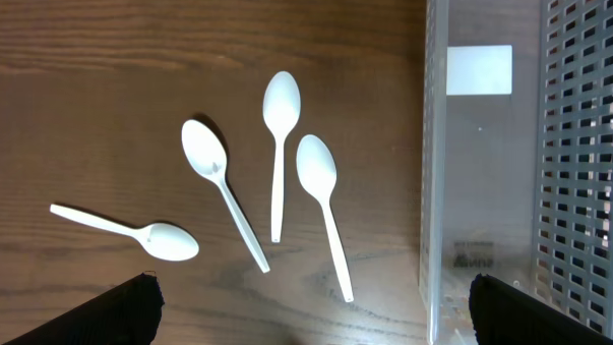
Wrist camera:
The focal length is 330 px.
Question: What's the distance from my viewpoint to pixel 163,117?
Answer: I'd estimate 34.3 cm.

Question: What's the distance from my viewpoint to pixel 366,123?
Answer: I'd estimate 32.0 cm.

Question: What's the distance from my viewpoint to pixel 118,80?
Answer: I'd estimate 34.7 cm.

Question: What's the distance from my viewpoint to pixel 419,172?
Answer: I'd estimate 31.6 cm.

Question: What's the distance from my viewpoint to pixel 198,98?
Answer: I'd estimate 33.8 cm.

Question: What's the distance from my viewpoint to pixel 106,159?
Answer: I'd estimate 35.1 cm.

